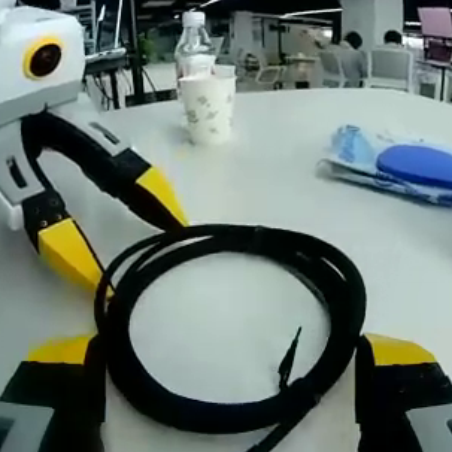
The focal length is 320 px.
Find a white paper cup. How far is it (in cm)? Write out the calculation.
Location: (206, 97)
Edges: (185, 110), (231, 110)
Size in pixels = 231 − 185 = 46 px
Physical size ≈ 5.7 cm
Depth = focal length × physical size ÷ size in pixels = 320 × 5.7 ÷ 46 = 39.7 cm
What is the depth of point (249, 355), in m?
0.13
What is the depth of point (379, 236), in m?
0.21
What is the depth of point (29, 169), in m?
0.17
